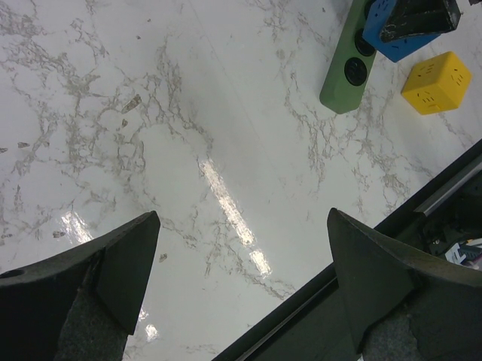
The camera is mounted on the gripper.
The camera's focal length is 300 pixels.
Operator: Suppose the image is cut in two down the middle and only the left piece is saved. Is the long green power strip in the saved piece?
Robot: No.
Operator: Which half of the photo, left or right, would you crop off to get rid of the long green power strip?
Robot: Right.
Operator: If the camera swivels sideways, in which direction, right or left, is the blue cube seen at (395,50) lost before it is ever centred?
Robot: Left.
